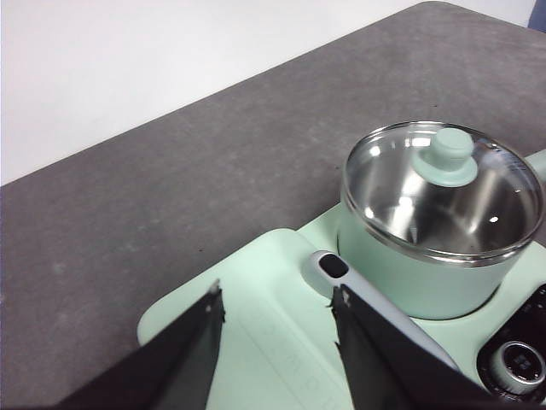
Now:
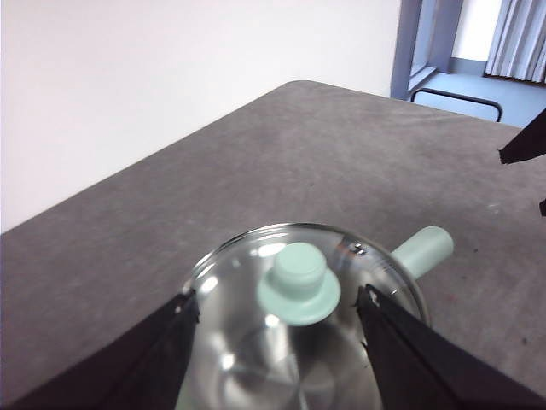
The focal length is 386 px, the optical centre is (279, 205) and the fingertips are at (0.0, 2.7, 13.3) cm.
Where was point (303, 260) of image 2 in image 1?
[456, 139]
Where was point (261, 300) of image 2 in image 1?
[413, 167]
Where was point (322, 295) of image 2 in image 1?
[463, 171]
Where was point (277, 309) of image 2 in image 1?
[427, 173]
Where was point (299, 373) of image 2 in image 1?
[417, 240]
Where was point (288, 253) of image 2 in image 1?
[445, 133]
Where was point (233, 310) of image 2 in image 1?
[381, 184]
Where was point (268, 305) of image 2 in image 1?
[420, 170]
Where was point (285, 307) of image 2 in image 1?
[433, 172]
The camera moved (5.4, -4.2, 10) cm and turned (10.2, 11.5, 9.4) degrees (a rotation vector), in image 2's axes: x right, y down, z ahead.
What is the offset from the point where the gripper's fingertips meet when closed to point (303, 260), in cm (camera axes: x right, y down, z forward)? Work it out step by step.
In image 1: (456, 139)
Lens distortion: small
Without the rotation = (456, 139) rotated by (-10.2, -11.5, -9.4) degrees = (360, 191)
Parallax in y = 191 - 260 = -69 px
Pixels from centre = 191 - 205 = -14 px
Depth = (focal length × move down - pixels from centre × move ahead) / parallax = (386 × (-4.2) - (-14) × 10) / (-69) = (-1621.2 - (-140)) / (-69) = -1481.2 / (-69) = 21.5 cm
Right of the camera = (x - centre x) × depth / focal length = (303 - 279) × 21.5 / 386 = 1.3 cm
Down from the camera = (y - centre y) × depth / focal length = (260 - 205) × 21.5 / 386 = 3.1 cm
Offset = (right, down, depth) - fingertips = (1.3, 3.1, 21.5) - (0.0, 2.7, 13.3) = (1.3, 0.4, 8.2) cm
Between the fingers? no
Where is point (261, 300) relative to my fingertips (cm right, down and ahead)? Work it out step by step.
In image 1: (413, 167)
Lens distortion: small
Without the rotation = (413, 167) rotated by (-10.2, -11.5, -9.4) degrees = (328, 222)
Parallax in y = 222 - 300 = -78 px
Pixels from centre = 222 - 205 = 17 px
Depth = (focal length × move down - pixels from centre × move ahead) / parallax = (386 × (-4.2) - 17 × 10) / (-78) = (-1621.2 - 170) / (-78) = -1791.2 / (-78) = 23.0 cm
Right of the camera = (x - centre x) × depth / focal length = (261 - 279) × 23.0 / 386 = -1.1 cm
Down from the camera = (y - centre y) × depth / focal length = (300 - 205) × 23.0 / 386 = 5.7 cm
Offset = (right, down, depth) - fingertips = (-1.1, 5.7, 23.0) - (0.0, 2.7, 13.3) = (-1.1, 3.0, 9.7) cm
Between the fingers? no
